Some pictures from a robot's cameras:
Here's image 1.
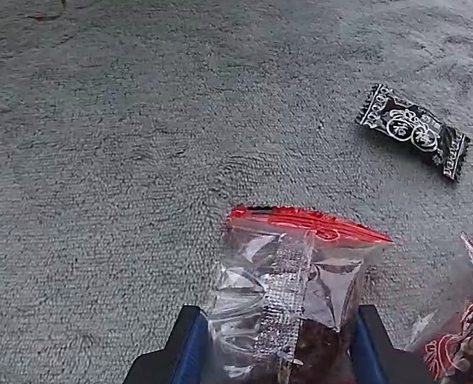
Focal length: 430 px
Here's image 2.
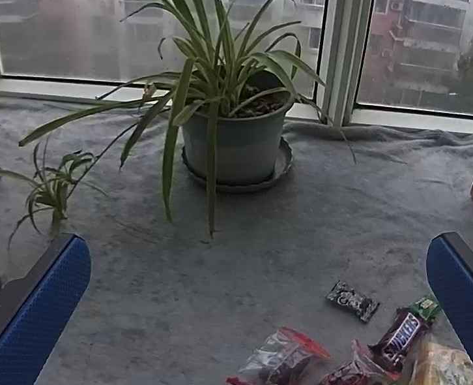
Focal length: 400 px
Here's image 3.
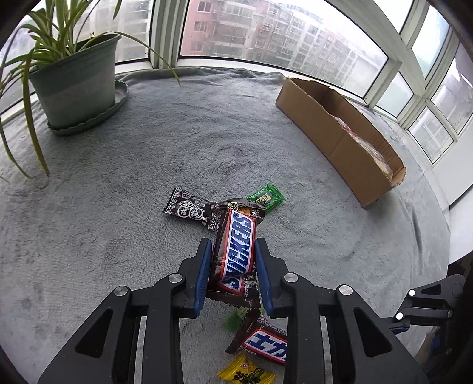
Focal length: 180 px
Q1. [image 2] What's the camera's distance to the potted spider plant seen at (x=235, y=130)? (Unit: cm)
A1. about 44.8cm

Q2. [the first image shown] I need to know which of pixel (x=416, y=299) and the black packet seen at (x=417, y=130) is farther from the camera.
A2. the black packet seen at (x=417, y=130)

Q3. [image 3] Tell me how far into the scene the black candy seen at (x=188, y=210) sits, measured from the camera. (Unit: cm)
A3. about 15.5cm

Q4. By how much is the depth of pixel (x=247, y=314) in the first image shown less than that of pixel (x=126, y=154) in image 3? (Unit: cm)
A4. 6.5cm

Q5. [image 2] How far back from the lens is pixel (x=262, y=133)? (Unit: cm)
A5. about 46.4cm

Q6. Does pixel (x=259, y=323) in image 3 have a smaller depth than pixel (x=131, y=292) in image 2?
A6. yes

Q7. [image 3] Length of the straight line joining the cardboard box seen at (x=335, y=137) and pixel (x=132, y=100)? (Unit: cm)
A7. about 32.4cm

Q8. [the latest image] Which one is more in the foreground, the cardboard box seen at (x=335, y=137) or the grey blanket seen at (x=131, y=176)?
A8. the grey blanket

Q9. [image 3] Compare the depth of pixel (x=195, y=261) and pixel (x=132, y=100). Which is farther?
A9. pixel (x=132, y=100)

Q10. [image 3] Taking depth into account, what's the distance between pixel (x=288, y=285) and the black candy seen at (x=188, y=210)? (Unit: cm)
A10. about 10.8cm

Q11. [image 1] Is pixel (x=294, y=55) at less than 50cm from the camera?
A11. yes

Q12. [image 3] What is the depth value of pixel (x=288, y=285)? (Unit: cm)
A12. about 7.1cm

